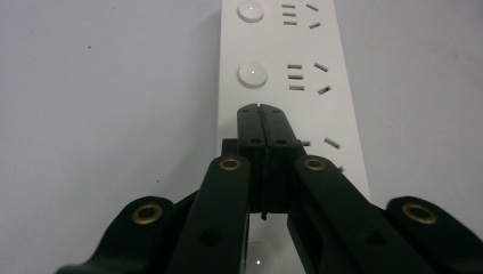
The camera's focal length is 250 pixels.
Report the depth value at the round button at column 251, row 74.
(A) 124 mm
(B) 63 mm
(C) 32 mm
(D) 16 mm
-> A
Hey, how wide's the round button at column 251, row 74?
-> 15 mm
